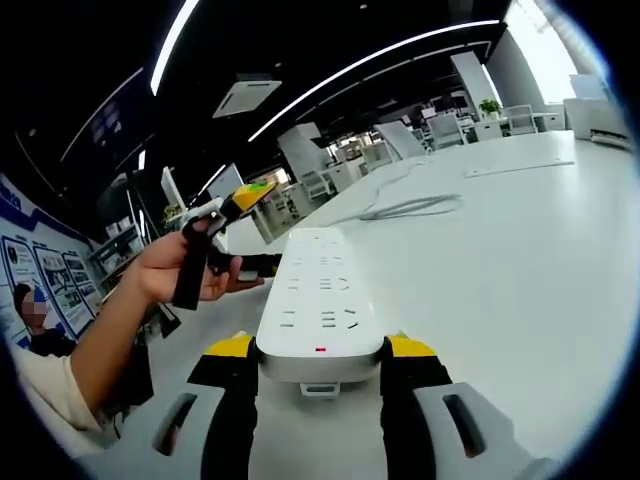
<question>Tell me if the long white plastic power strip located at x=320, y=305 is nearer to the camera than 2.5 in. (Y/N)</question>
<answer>N</answer>
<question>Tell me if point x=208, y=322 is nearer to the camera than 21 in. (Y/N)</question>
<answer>Y</answer>
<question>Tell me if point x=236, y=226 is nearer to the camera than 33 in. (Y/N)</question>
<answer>N</answer>
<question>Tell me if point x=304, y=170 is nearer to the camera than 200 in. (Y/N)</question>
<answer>N</answer>
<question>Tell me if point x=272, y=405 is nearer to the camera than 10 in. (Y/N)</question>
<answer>Y</answer>
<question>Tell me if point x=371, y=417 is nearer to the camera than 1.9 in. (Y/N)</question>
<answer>N</answer>
